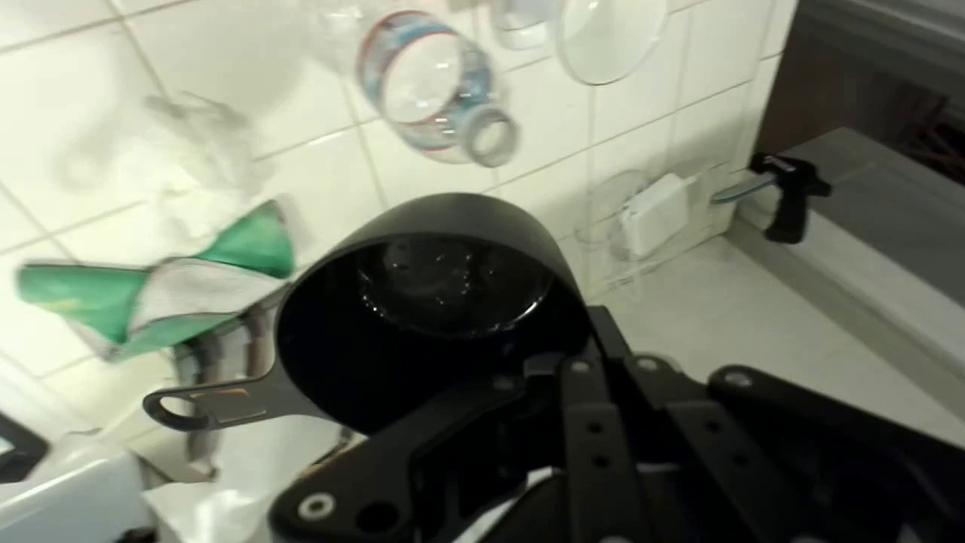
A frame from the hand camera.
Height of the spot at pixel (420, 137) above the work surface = 15.1 cm.
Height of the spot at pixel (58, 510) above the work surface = 1.7 cm.
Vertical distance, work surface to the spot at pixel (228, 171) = 3.1 cm.
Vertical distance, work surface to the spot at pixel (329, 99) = 0.0 cm.
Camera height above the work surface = 38.9 cm.
